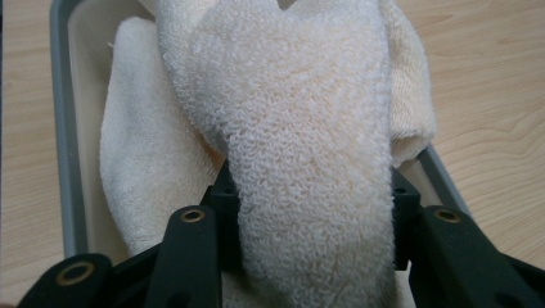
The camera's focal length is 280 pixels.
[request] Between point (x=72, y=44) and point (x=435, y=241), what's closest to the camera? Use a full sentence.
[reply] Of point (x=435, y=241) and point (x=72, y=44), the one nearer the lens is point (x=435, y=241).
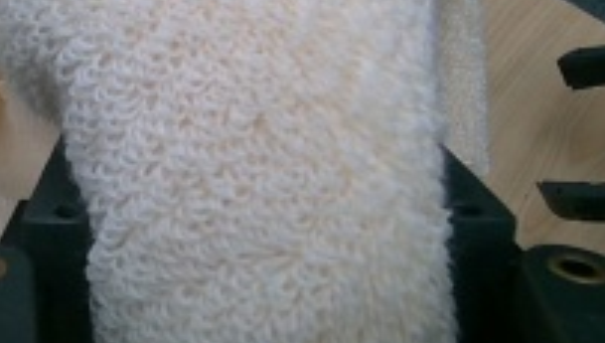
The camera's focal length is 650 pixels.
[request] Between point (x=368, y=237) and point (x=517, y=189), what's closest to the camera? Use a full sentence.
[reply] Of point (x=517, y=189) and point (x=368, y=237), the one nearer the lens is point (x=368, y=237).
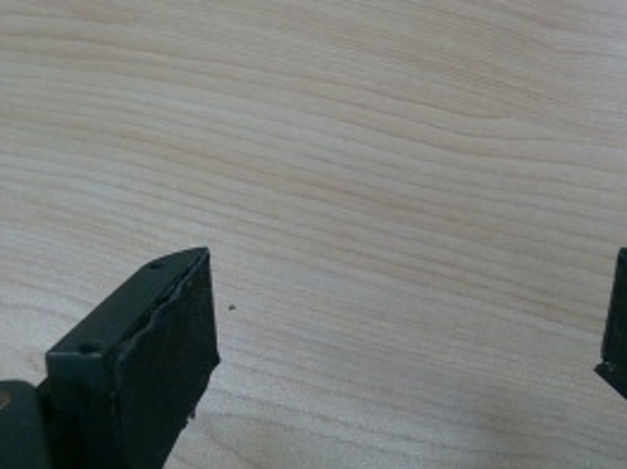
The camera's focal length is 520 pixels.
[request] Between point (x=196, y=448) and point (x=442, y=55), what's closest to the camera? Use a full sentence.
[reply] Of point (x=442, y=55) and point (x=196, y=448), the one nearer the lens is point (x=196, y=448).
